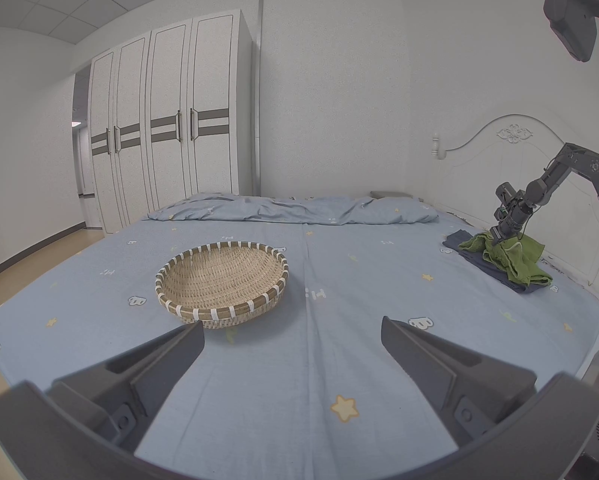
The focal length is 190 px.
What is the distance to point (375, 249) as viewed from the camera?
64.9 centimetres

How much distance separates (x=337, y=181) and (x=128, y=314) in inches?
74.04

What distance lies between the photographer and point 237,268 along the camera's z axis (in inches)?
19.38

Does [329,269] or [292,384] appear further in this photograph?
[329,269]

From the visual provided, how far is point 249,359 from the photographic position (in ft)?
0.889

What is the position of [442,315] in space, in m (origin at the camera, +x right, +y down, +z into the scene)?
(0.305, 0.164, 0.349)

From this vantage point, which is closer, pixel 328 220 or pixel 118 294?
pixel 118 294

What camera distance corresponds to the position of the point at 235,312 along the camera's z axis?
0.868ft

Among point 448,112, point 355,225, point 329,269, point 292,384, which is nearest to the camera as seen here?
point 292,384

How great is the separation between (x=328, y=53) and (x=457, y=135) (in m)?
1.397

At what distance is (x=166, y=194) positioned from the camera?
135.6 cm

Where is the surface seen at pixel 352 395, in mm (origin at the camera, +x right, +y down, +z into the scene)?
(74, 212, 222)

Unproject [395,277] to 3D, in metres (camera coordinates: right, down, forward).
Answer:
(0.259, 0.102, 0.494)

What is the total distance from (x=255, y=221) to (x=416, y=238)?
71.4 centimetres

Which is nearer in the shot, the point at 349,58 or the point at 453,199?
the point at 453,199

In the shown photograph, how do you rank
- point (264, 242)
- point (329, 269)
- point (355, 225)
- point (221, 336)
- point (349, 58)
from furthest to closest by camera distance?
1. point (349, 58)
2. point (355, 225)
3. point (264, 242)
4. point (329, 269)
5. point (221, 336)

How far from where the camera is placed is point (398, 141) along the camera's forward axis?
5.683ft

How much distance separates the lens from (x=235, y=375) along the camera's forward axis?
24.3 centimetres

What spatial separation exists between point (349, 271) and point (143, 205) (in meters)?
1.751

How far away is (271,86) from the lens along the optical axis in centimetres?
150.0

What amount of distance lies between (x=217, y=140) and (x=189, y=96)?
0.425m

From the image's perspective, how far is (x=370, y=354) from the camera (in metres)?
0.283

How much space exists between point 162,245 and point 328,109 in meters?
1.785
